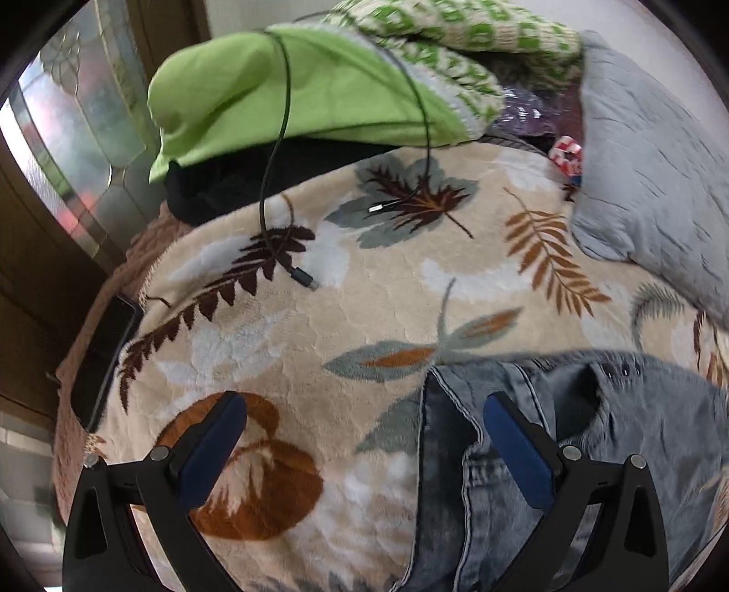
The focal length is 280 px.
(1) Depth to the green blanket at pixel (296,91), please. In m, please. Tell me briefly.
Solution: From the lens, the green blanket at pixel (296,91) is about 0.19 m away.
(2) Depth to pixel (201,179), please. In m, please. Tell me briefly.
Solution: From the lens, pixel (201,179) is about 0.23 m away.
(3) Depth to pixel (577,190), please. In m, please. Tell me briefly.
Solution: From the lens, pixel (577,190) is about 0.31 m away.
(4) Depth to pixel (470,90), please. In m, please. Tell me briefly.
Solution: From the lens, pixel (470,90) is about 0.24 m away.
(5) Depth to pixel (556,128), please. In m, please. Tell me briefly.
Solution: From the lens, pixel (556,128) is about 0.32 m away.
